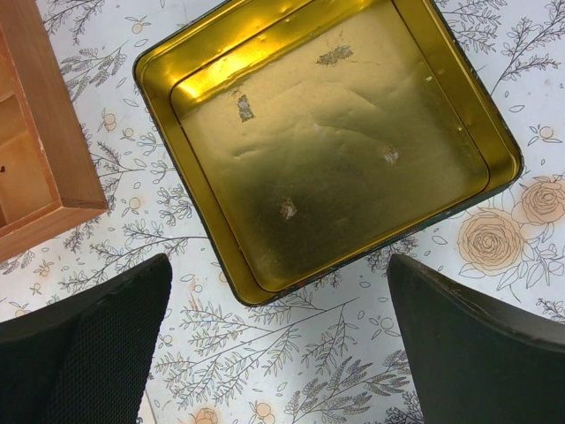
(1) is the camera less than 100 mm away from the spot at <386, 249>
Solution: Nope.
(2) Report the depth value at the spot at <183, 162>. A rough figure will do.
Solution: About 239 mm.
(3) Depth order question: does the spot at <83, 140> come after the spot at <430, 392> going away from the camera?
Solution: Yep.
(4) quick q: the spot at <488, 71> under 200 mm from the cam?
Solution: Nope.
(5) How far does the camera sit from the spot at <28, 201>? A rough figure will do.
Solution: About 299 mm.
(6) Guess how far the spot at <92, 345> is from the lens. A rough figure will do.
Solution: About 88 mm.
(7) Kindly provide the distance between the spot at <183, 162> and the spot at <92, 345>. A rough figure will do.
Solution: About 165 mm.
